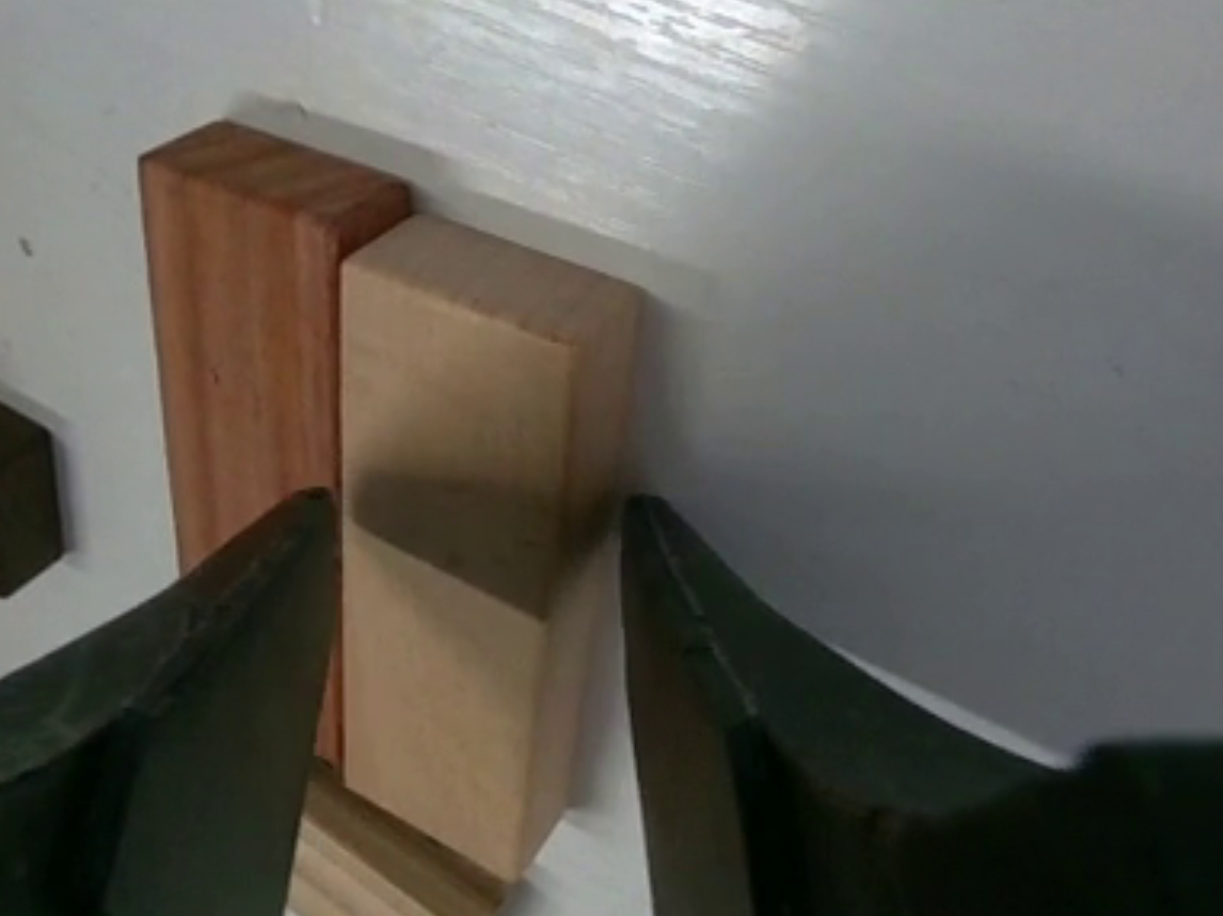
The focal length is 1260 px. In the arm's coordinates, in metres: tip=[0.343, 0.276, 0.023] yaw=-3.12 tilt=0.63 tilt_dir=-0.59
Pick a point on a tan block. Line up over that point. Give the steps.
Tan block: pixel (472, 446)
Spot straight below the gripper: (477, 521)
Offset right in the picture ≈ 0.002 m
Offset up in the picture ≈ 0.014 m
Picture right, in the arm's axes = (cos(yaw), sin(yaw)) = (cos(-3.12), sin(-3.12)) = (-1.000, -0.022)
Picture up, in the arm's axes = (-sin(yaw), cos(yaw)) = (0.022, -1.000)
Move = offset right × picture right + offset up × picture up = 0.002 × (-1.000, -0.022) + 0.014 × (0.022, -1.000) = (-0.002, -0.014) m
Goal = tip + move = (0.343, 0.276) + (-0.002, -0.014) = (0.341, 0.262) m
Distance to move = √((-0.002)² + (-0.014)²) = 0.014 m
Lined up already (within 0.02 m)? 0.014 < 0.02, so yes
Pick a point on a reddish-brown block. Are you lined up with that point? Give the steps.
Reddish-brown block: pixel (232, 373)
Spot straight below the gripper: (477, 521)
Offset right in the picture ≈ -0.032 m
Offset up in the picture ≈ 0.014 m
Picture right, in the arm's axes = (cos(yaw), sin(yaw)) = (cos(-3.12), sin(-3.12)) = (-1.000, -0.022)
Picture up, in the arm's axes = (-sin(yaw), cos(yaw)) = (0.022, -1.000)
Move = offset right × picture right + offset up × picture up = -0.032 × (-1.000, -0.022) + 0.014 × (0.022, -1.000) = (0.032, -0.013) m
Goal = tip + move = (0.343, 0.276) + (0.032, -0.013) = (0.375, 0.263) m
Distance to move = √(0.032² + (-0.013)²) = 0.035 m
Lined up (within 0.02 m)? 0.035 ≥ 0.02, so no
